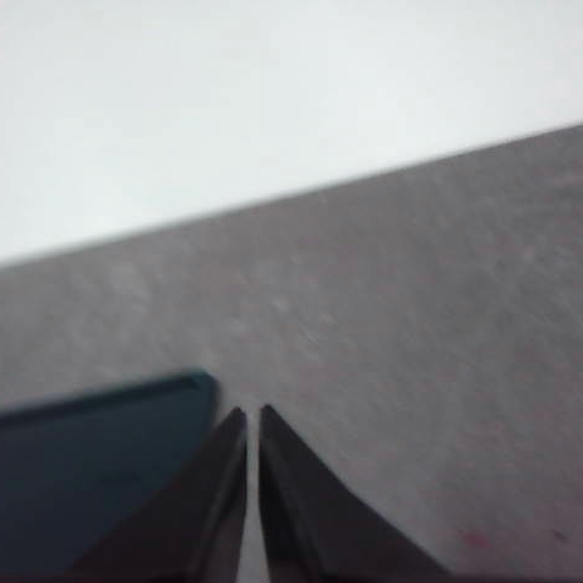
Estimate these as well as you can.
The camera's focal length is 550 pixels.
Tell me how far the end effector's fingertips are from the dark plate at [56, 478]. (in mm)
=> 296 millimeters.
